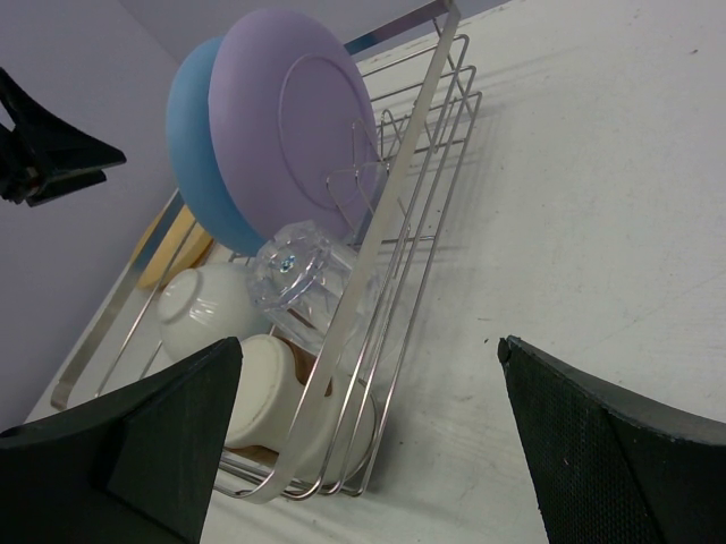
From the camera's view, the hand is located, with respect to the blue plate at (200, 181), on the right.
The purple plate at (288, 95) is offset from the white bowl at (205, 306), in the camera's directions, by 0.081 m right, 0.156 m up and 0.057 m back.
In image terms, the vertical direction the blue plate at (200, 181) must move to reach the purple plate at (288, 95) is up.
